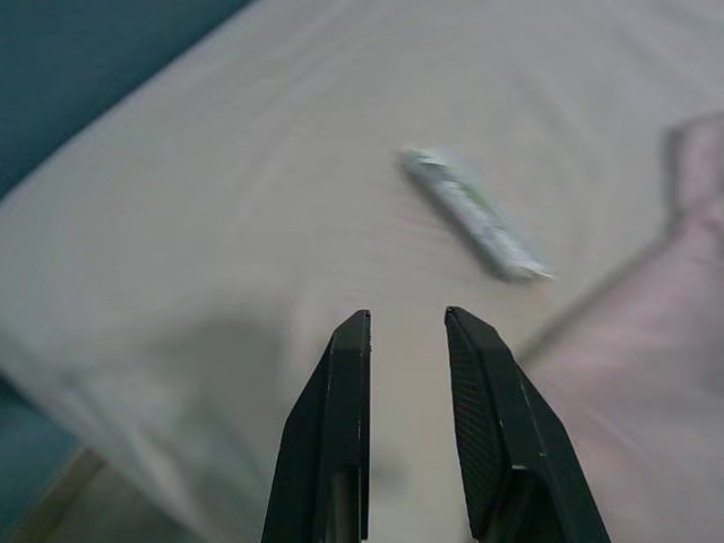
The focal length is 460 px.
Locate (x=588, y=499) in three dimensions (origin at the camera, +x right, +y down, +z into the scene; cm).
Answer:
(3.1, 3.2, 6.3)

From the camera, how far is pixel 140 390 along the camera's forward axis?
248 mm

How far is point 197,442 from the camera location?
23.6 centimetres

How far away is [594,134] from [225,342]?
337 mm

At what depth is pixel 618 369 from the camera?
236 millimetres

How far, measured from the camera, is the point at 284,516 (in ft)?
0.200

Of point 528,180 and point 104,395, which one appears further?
point 528,180

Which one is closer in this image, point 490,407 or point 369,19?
point 490,407

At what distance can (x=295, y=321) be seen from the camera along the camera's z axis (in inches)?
10.60

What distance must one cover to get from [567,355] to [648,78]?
33.6 centimetres

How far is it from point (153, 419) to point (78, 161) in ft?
0.686

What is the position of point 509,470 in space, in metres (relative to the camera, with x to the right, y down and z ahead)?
(0.021, 0.029, 0.065)

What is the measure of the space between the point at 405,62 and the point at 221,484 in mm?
386

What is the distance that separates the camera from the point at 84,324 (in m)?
0.267

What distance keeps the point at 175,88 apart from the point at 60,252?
17.7 cm

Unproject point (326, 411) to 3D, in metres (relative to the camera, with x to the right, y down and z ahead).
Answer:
(-0.006, 0.024, 0.074)

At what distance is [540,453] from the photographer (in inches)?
2.63

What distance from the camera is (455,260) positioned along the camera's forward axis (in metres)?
0.300

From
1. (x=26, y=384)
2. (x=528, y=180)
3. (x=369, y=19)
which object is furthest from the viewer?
(x=369, y=19)

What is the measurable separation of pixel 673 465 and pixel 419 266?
16.3 centimetres

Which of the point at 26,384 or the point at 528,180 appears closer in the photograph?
the point at 26,384

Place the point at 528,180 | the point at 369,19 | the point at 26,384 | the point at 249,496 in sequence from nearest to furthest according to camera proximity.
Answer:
1. the point at 249,496
2. the point at 26,384
3. the point at 528,180
4. the point at 369,19

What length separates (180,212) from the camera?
1.036 feet
